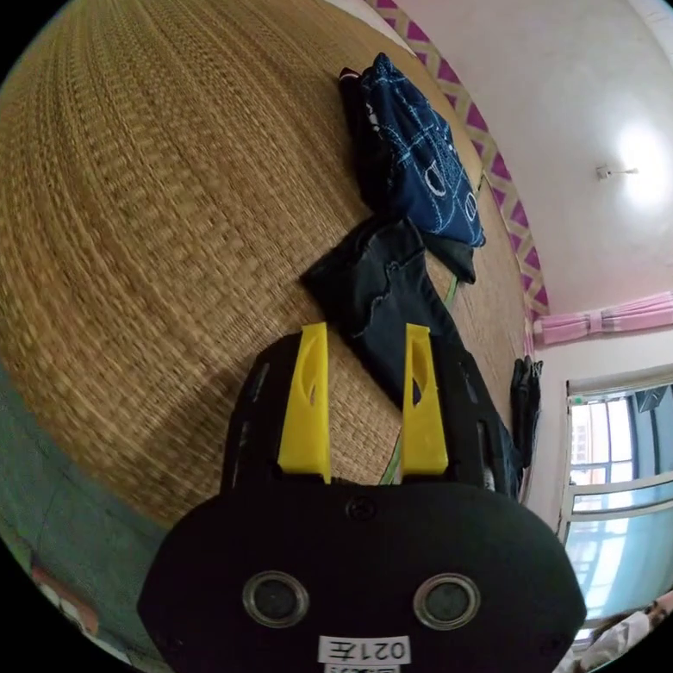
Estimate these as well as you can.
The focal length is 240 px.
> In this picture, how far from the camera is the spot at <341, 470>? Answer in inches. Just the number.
7.9
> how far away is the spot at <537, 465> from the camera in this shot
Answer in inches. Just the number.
45.7
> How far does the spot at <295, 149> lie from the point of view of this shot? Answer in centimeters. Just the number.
20.6
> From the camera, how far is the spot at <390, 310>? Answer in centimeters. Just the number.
25.8
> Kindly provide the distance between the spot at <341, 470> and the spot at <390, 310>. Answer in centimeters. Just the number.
16.8
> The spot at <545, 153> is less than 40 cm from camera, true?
nope
